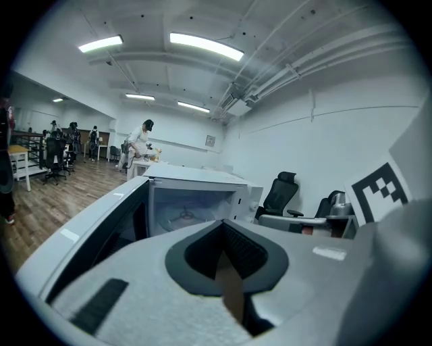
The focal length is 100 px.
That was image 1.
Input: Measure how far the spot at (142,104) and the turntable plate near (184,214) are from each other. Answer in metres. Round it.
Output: 5.9 meters
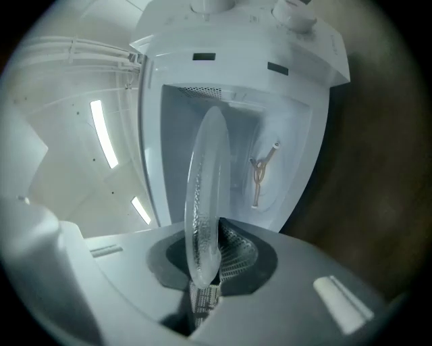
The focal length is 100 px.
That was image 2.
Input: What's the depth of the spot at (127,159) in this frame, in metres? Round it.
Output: 2.5 meters
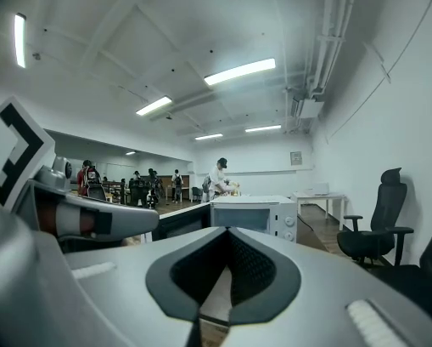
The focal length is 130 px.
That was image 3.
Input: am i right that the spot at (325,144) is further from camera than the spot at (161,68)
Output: yes
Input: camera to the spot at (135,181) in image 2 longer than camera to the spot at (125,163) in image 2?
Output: yes
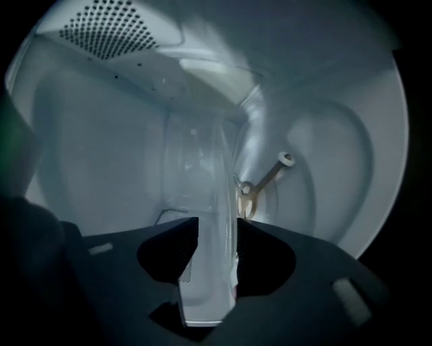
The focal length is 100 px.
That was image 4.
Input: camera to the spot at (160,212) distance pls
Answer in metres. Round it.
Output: 0.3 meters
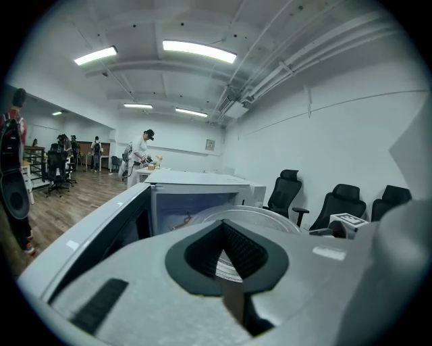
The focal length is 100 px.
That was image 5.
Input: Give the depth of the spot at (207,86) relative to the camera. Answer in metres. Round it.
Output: 2.7 meters
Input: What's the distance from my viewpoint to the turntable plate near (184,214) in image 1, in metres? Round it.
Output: 0.4 meters
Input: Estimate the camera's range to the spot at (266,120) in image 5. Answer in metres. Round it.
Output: 2.4 meters
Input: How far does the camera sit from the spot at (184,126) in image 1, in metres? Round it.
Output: 4.6 meters
